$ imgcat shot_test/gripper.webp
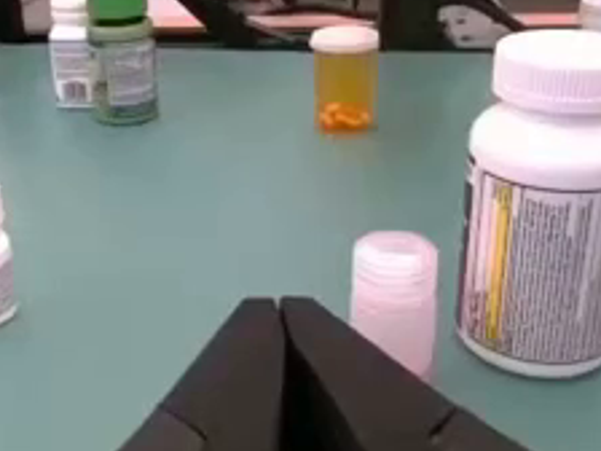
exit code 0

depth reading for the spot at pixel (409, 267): 33.2 cm
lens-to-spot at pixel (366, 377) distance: 8.3 cm
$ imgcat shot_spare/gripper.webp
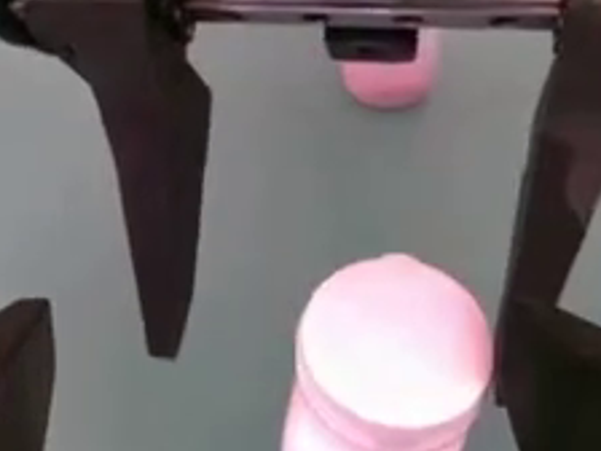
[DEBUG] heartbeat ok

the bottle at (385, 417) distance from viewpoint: 16.9 cm
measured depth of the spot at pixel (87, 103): 33.0 cm
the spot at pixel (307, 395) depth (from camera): 18.1 cm
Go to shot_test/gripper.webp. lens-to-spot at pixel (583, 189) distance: 32.4 cm
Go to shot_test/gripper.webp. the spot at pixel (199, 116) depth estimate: 62.9 cm
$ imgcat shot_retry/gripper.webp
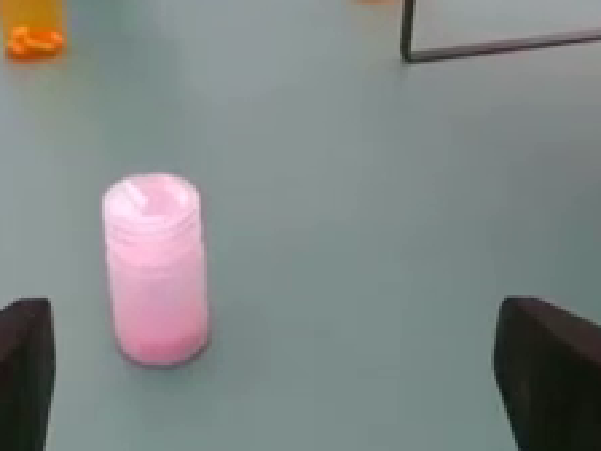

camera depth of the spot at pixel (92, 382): 29.2 cm
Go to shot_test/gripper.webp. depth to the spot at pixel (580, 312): 35.1 cm
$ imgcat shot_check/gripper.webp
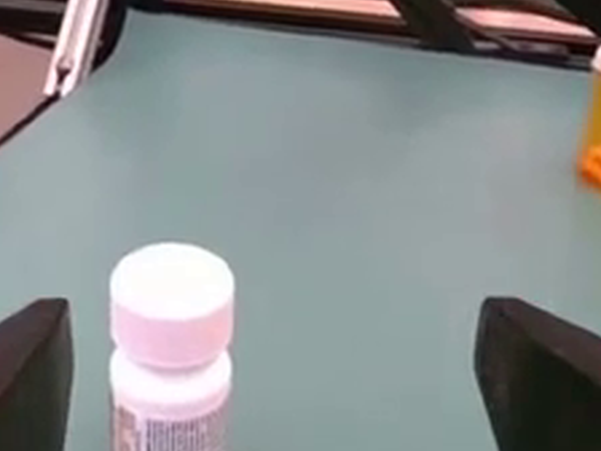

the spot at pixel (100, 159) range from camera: 43.4 cm
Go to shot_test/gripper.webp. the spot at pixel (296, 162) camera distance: 56.2 cm
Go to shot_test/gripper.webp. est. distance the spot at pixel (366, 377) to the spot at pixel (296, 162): 48.2 cm
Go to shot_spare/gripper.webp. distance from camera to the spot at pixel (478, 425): 25.9 cm
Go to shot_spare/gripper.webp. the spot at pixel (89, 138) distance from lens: 31.8 cm
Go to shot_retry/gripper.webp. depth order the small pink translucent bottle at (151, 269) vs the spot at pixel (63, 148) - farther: the spot at pixel (63, 148)
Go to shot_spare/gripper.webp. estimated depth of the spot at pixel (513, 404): 10.6 cm
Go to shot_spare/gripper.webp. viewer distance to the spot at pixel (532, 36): 35.8 cm
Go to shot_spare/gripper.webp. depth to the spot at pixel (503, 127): 32.9 cm
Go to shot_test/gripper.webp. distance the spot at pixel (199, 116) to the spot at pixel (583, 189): 35.7 cm
